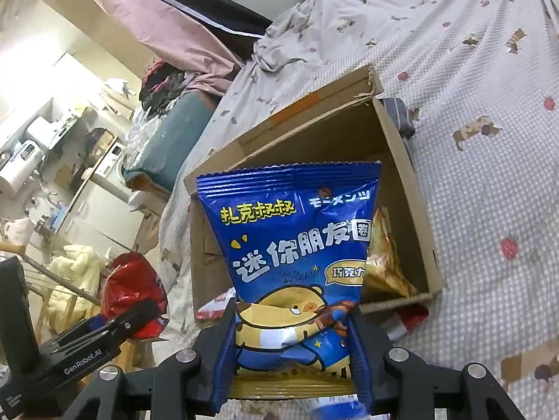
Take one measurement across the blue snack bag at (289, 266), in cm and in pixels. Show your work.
Physical size ≈ 7.9 cm
Endpoints: (288, 165), (292, 370)
Apparent size = √((292 − 288)² + (370 − 165)²) = 205 px
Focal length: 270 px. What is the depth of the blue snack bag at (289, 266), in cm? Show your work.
Depth = focal length × physical size ÷ apparent size = 270 × 7.9 ÷ 205 = 10.4 cm
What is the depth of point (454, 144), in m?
0.29
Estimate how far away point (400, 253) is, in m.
0.27
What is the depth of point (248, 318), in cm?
10.3
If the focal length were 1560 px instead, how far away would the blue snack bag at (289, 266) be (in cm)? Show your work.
Depth = focal length × physical size ÷ apparent size = 1560 × 7.9 ÷ 205 = 60.1 cm
